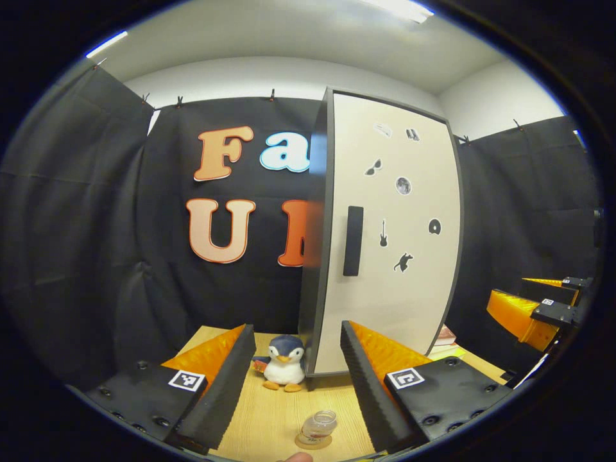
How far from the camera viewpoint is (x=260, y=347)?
0.697 metres

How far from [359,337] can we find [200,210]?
0.884 m

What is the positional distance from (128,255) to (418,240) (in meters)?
1.054

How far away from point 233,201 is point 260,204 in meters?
0.118

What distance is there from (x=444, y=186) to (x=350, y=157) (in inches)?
10.59

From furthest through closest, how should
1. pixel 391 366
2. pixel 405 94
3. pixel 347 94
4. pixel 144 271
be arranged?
pixel 405 94, pixel 144 271, pixel 347 94, pixel 391 366

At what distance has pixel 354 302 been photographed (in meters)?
0.409

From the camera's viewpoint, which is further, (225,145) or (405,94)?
(405,94)

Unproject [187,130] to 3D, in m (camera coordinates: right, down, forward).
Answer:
(-0.595, -0.583, 0.789)

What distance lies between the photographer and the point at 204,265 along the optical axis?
32.39 inches

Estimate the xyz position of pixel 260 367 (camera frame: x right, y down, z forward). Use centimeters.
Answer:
(-13.1, 46.3, 47.0)

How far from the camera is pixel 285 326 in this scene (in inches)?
33.57

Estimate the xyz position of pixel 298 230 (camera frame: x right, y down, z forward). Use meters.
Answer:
(-0.041, -0.004, 0.846)

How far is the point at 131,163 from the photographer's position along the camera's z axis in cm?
63.6

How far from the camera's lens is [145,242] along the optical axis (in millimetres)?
716

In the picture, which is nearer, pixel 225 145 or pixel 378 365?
pixel 378 365

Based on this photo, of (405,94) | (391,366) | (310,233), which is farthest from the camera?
(405,94)

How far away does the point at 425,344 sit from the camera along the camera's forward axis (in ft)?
1.453

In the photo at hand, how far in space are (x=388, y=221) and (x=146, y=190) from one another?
969 mm

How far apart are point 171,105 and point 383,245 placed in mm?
1271

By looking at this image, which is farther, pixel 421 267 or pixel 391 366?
pixel 421 267

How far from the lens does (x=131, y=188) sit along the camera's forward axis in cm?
65.4

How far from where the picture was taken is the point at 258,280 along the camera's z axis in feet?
2.737
